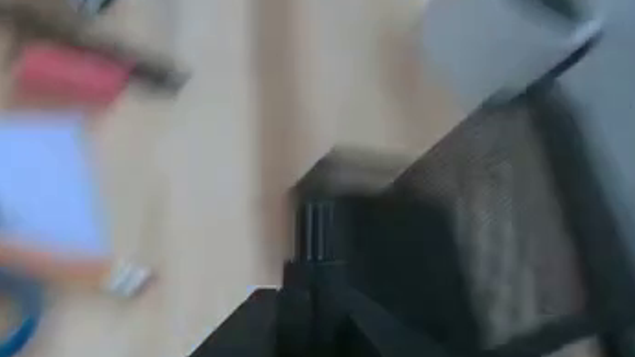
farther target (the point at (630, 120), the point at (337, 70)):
The point at (630, 120)
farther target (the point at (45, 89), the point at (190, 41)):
The point at (190, 41)
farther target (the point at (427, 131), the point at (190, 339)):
The point at (427, 131)
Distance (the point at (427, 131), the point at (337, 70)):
7 cm
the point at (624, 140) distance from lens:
221 cm
